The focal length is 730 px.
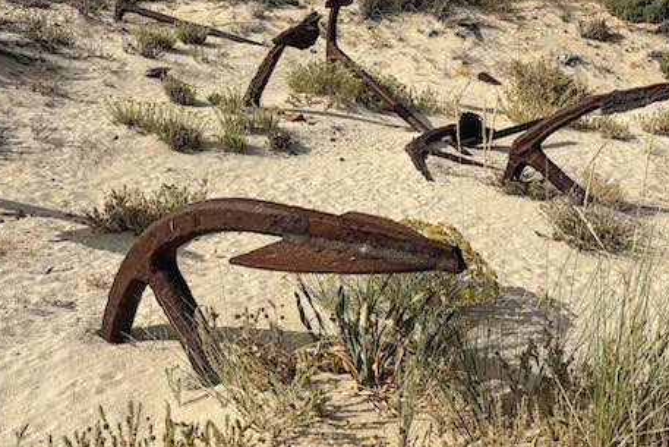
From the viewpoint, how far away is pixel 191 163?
23.9ft

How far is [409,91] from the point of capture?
10640 mm

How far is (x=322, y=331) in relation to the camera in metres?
3.48

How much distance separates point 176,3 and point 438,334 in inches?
461

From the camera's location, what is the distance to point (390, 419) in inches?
121

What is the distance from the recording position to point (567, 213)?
235 inches

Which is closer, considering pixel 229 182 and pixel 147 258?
pixel 147 258

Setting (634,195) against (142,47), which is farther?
(142,47)

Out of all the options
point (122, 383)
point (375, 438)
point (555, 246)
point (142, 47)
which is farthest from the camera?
point (142, 47)

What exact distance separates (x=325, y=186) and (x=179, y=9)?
7796 mm

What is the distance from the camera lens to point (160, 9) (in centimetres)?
1325

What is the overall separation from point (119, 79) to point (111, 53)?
1.05 m

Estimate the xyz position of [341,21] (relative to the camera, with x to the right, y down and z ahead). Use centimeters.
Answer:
(13, -365, 1312)

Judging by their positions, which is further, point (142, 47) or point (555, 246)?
point (142, 47)

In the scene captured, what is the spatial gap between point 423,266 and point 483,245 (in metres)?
3.66

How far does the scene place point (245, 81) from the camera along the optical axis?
1059cm

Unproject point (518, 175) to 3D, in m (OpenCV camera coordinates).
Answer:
(1.64, -0.43, 6.41)

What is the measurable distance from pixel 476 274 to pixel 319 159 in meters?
3.94

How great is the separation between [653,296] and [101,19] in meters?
10.6

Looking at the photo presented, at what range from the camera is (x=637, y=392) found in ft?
8.58

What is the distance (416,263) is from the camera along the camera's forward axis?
6.76 ft

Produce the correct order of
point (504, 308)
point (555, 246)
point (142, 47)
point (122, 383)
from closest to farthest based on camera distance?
point (122, 383)
point (504, 308)
point (555, 246)
point (142, 47)

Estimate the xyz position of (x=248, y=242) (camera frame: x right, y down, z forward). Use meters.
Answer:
(-0.63, 0.14, 5.42)
